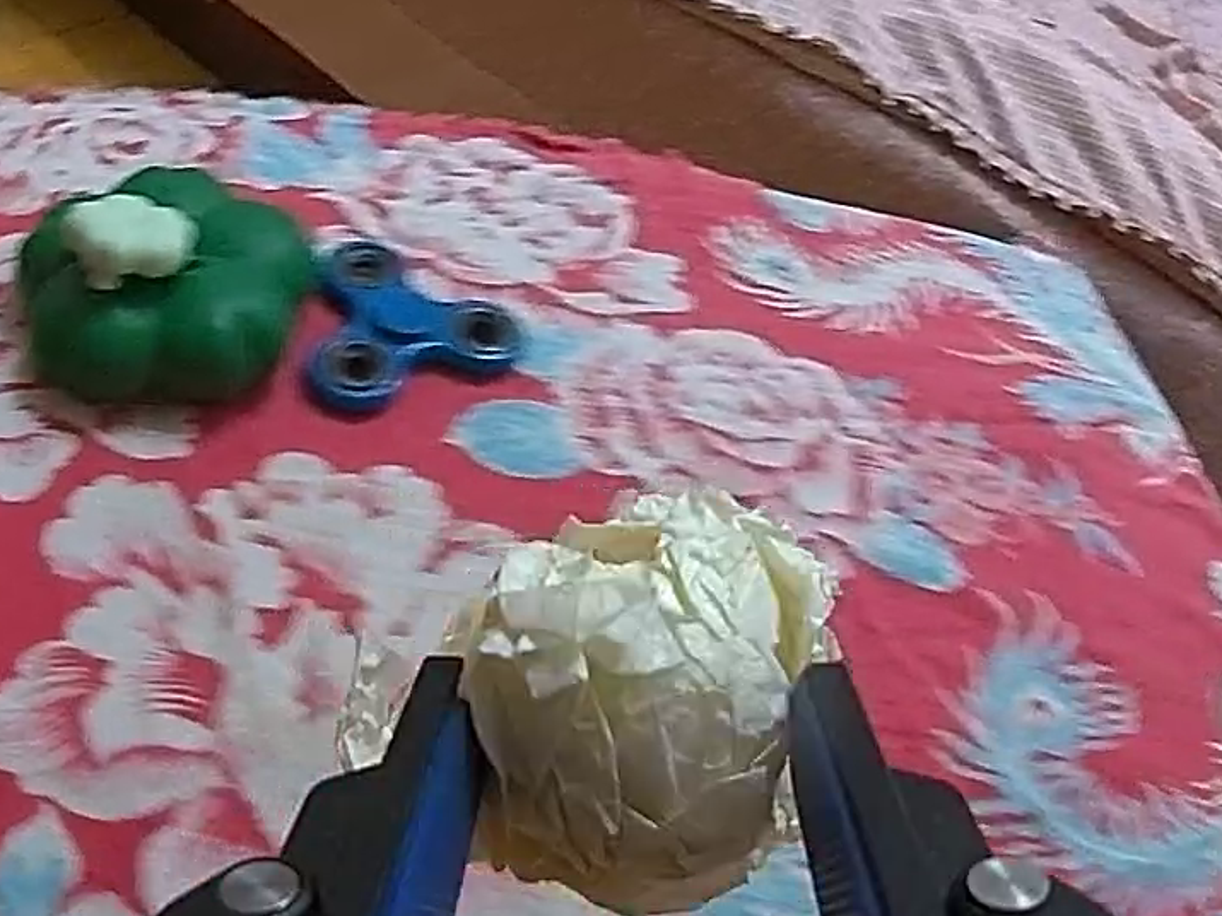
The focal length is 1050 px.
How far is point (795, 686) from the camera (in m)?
0.12
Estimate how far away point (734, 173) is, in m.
0.91
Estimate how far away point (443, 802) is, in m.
0.10
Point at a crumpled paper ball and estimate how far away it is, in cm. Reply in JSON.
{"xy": [646, 692], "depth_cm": 11.1}
